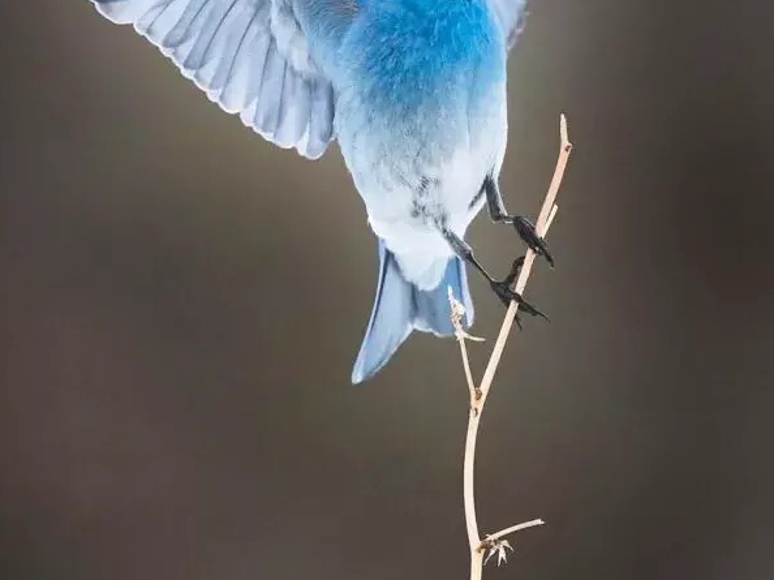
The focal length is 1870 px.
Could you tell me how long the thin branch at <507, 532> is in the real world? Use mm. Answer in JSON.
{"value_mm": 20}
